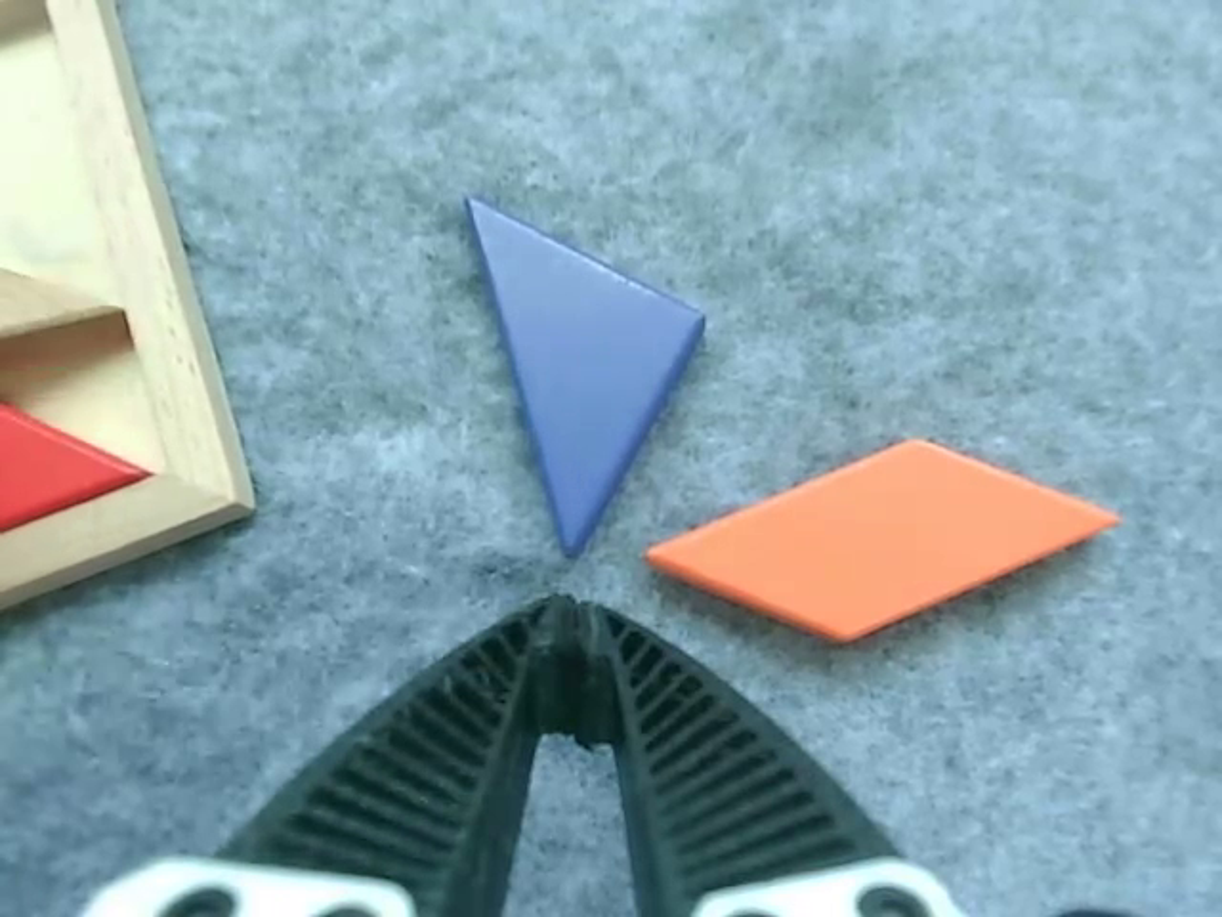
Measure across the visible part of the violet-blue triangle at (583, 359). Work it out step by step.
Actual size ≈ 3.3 cm
Edge pixels: (513, 379), (703, 327)
Size in pixels = √((703 - 513)² + (379 - 327)²) = 197 px
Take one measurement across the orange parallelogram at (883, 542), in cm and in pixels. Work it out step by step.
Actual size ≈ 2.5 cm
Edge pixels: (850, 462), (914, 614)
Size in pixels = √((914 - 850)² + (614 - 462)²) = 165 px
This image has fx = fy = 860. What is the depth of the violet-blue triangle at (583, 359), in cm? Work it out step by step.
Depth = focal length · actual size / size in pixels = 860 · 3.3 / 197 = 14.4 cm
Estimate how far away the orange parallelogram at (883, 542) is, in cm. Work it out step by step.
Depth = focal length · actual size / size in pixels = 860 · 2.5 / 165 = 13.0 cm
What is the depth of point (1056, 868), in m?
0.132
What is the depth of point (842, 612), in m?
0.132
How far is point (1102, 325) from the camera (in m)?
0.150
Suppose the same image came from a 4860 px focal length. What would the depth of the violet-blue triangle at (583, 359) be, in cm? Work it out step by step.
Depth = focal length · actual size / size in pixels = 4860 · 3.3 / 197 = 81.4 cm
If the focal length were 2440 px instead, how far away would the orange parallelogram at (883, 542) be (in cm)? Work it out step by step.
Depth = focal length · actual size / size in pixels = 2440 · 2.5 / 165 = 37.0 cm
